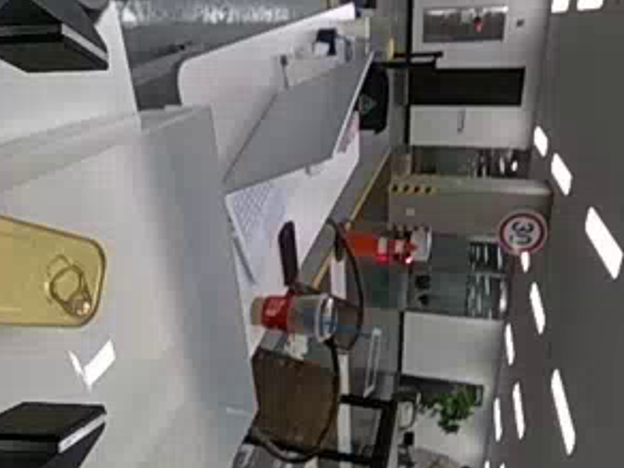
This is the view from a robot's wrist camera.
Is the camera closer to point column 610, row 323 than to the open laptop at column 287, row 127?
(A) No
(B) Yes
A
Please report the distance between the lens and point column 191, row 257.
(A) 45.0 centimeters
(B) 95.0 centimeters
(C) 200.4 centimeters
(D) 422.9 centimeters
A
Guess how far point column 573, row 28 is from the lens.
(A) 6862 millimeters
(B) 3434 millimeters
A
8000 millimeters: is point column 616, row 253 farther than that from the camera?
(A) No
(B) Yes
A
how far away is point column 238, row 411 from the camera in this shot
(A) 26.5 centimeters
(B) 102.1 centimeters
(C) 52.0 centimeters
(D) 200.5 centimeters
C
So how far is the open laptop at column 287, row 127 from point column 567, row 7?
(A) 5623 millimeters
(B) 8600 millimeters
B
